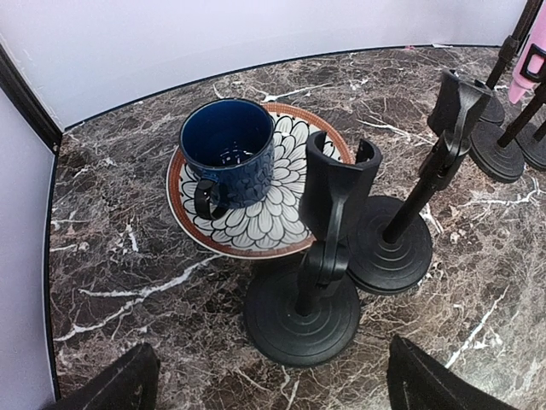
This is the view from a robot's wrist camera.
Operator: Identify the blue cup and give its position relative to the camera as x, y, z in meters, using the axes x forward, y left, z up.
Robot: 0.307, 0.042, 0.075
